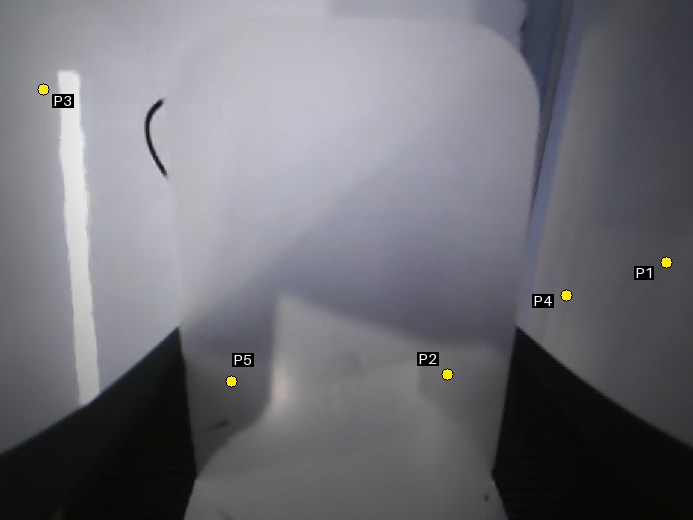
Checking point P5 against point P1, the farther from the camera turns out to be point P1.
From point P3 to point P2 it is 0.180 metres.
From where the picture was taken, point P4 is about 0.200 metres away.
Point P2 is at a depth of 0.099 metres.
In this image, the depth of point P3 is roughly 0.195 metres.
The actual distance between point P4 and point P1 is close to 0.035 metres.
